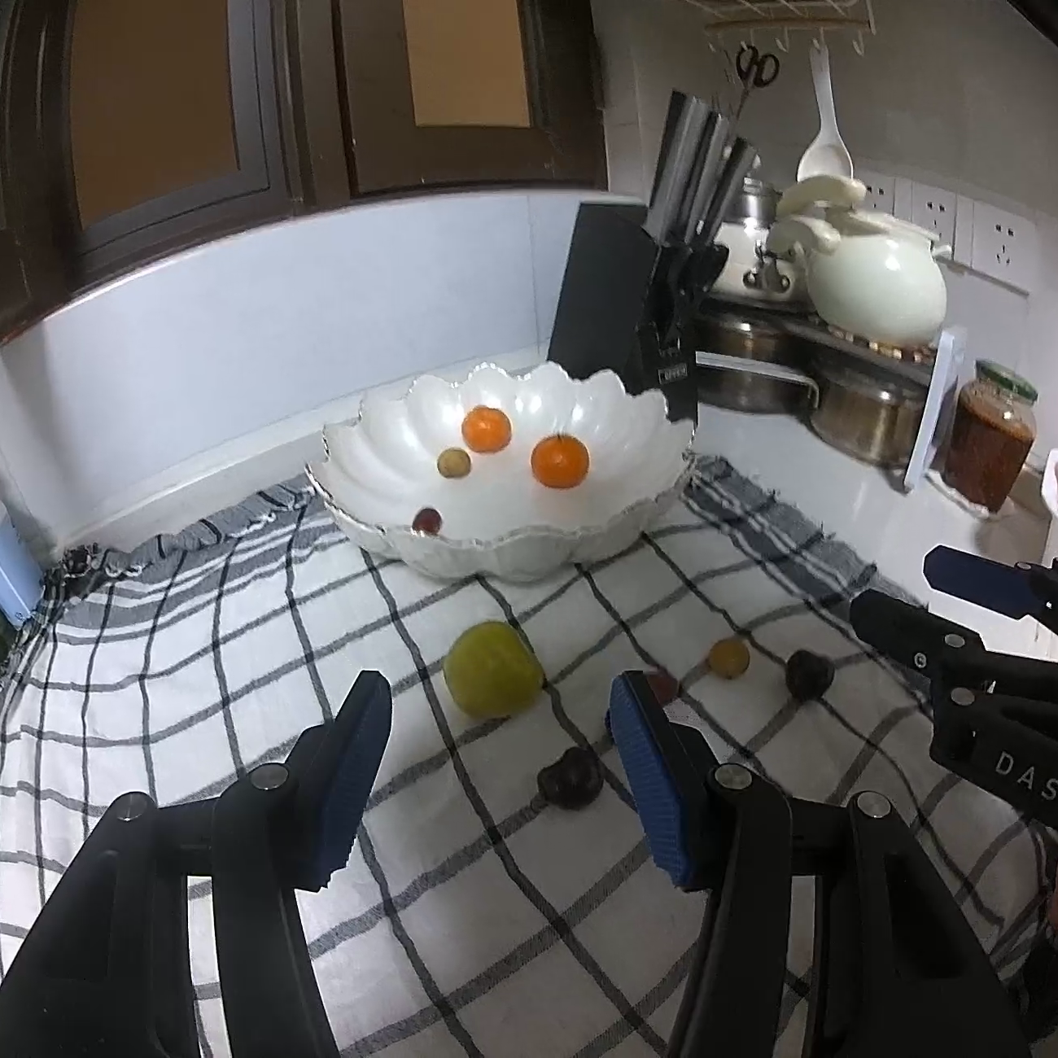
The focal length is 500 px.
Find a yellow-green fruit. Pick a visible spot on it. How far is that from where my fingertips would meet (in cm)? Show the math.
Where the fingertips would meet: at (499, 683), depth ≈ 13.1 cm
Yellow-green fruit: at (492, 680), depth ≈ 22.5 cm
Ahead = object depth - fingertip depth = 22.5 - 13.1 = 9.4 cm
Right of the fingertips ≈ -0.3 cm
Down from the fingertips ≈ 2.4 cm
Straight-line distance = √(ahead² + right² + down²) = √(9.4² + (-0.3)² + 2.4²) = 9.7 cm
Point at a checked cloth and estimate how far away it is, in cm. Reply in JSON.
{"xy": [181, 668], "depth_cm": 28.4}
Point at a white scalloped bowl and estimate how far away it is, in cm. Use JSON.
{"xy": [637, 522], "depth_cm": 28.2}
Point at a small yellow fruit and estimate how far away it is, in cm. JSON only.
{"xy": [728, 657], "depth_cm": 24.5}
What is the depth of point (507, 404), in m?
0.470
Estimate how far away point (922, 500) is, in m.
0.371
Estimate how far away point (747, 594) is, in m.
0.299
